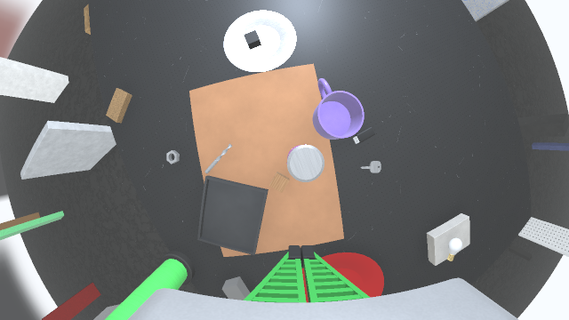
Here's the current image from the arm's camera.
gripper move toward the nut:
Left: 247 mm, up: 62 mm, forward: 284 mm.
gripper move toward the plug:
Right: 148 mm, up: 105 mm, forward: 286 mm.
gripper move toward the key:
Right: 172 mm, up: 41 mm, forward: 293 mm.
